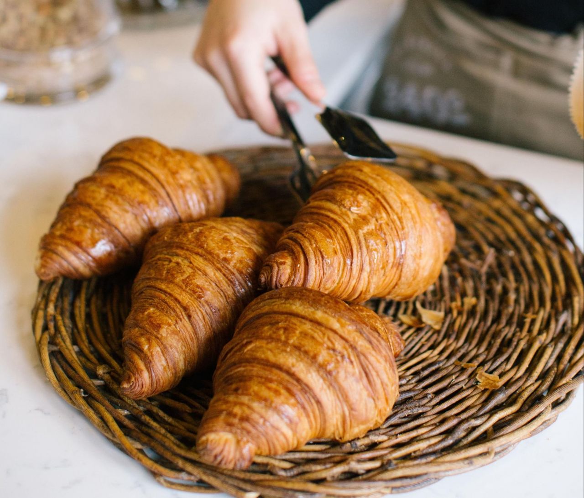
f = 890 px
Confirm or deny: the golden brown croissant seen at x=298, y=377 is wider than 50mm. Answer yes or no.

yes

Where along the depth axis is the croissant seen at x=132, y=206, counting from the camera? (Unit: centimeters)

Roughly 60.0cm.

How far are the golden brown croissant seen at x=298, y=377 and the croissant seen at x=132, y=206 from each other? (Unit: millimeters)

Somewhere around 184mm.

